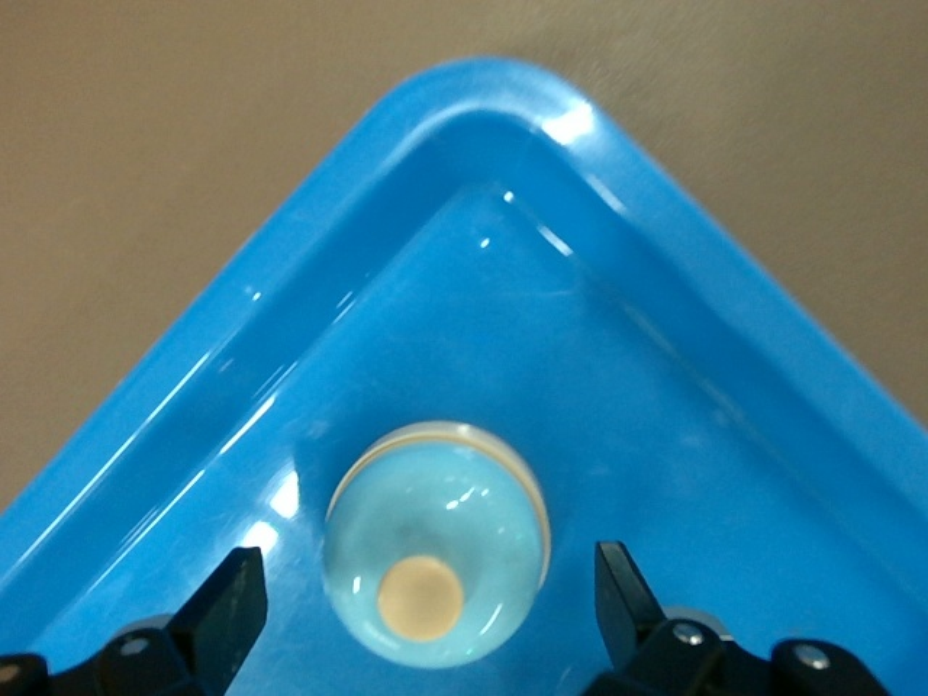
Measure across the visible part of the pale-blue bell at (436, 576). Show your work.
Real size ≈ 6.4 cm
Edges: (436, 421), (436, 667)
Size in the image = 667 - 421 = 246 px
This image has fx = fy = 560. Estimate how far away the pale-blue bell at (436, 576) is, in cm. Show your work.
Depth = focal length × real size / size in the image = 560 × 6.4 / 246 = 14.6 cm
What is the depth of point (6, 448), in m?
0.178
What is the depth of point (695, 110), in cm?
16.2
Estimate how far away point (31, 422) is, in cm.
17.7
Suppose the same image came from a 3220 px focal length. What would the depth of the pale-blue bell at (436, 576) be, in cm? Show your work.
Depth = focal length × real size / size in the image = 3220 × 6.4 / 246 = 83.8 cm
